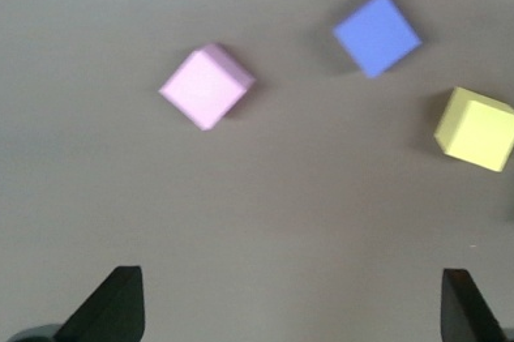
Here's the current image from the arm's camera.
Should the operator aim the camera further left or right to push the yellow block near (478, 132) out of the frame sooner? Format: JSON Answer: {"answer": "left"}
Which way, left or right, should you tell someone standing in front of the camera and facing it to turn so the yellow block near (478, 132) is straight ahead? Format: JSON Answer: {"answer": "left"}
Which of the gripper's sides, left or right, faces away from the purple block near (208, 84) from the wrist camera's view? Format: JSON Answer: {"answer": "right"}
